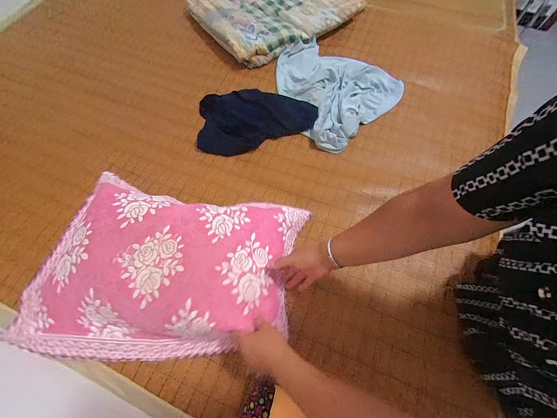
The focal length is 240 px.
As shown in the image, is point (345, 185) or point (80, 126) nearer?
point (345, 185)

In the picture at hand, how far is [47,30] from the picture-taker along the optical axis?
0.95m

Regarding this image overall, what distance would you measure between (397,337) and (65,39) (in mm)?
1518

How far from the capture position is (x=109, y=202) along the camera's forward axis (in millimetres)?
558

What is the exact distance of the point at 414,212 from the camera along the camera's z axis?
0.32 m

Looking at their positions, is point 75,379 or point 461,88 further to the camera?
point 461,88

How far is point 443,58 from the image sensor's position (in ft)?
2.79

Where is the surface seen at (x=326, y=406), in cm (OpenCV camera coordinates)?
(6.0, 24.4, 29.2)

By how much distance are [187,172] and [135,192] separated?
0.499 ft

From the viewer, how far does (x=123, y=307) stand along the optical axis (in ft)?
1.52

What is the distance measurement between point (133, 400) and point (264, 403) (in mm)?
267

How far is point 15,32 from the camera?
0.95m

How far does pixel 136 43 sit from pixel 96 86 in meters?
0.27

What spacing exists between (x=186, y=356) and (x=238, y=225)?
0.971ft

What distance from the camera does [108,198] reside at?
1.863ft

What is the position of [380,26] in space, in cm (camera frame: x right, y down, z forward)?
(40.1, -71.6, 93.0)

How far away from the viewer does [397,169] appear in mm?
694

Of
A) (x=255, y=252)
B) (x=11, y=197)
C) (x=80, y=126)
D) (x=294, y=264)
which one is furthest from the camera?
(x=80, y=126)

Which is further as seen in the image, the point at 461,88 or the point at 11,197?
the point at 461,88

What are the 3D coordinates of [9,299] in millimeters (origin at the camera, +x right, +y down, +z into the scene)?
(-616, 208, 543)

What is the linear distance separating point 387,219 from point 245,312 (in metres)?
0.32

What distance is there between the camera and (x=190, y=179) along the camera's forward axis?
0.69 m

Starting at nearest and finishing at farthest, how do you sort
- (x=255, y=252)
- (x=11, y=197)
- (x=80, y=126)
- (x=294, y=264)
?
(x=294, y=264) < (x=255, y=252) < (x=11, y=197) < (x=80, y=126)
